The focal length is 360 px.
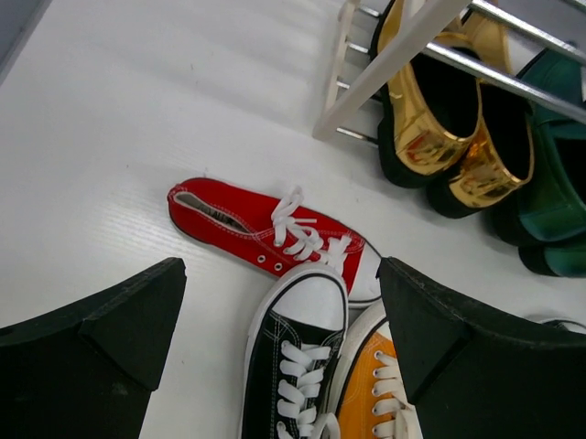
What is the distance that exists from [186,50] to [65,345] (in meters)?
0.403

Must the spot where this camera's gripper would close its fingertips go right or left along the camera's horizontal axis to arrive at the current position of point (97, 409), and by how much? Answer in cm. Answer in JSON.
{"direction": "left", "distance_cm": 4.1}

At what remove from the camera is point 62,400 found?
72 millimetres

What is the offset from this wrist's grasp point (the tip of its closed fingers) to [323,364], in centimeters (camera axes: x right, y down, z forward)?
(3.1, 11.0, 17.3)

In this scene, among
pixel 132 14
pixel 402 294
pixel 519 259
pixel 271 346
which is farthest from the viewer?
pixel 519 259

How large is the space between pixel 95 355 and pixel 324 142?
38.5cm

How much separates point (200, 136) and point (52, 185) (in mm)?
151

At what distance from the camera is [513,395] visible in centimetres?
6.1

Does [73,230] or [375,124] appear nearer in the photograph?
[73,230]

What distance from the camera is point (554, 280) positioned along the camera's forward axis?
51.5cm

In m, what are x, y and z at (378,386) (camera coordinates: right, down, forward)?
(0.080, 0.157, 0.345)

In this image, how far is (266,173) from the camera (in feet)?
1.340

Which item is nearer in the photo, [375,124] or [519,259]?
[375,124]

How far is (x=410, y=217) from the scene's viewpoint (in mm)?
458

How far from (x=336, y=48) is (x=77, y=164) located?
1.030ft

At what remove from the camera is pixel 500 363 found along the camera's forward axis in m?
0.062

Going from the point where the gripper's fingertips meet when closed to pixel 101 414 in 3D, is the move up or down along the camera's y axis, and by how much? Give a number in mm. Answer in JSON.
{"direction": "down", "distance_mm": 30}

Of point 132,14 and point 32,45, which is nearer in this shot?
point 32,45

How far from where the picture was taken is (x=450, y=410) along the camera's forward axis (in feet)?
0.274

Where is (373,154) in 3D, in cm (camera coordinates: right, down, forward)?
(9.8, -9.0, 45.4)

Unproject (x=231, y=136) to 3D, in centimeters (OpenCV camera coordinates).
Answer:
(-7.2, -9.9, 40.2)

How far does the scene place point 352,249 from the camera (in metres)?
0.379

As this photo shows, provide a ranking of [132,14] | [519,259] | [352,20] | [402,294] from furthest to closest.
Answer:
[519,259] > [352,20] > [132,14] > [402,294]

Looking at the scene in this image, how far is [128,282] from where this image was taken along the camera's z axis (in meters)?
0.113

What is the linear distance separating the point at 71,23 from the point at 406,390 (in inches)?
17.88

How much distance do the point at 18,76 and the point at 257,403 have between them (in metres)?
0.388

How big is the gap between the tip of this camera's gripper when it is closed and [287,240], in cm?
18.6
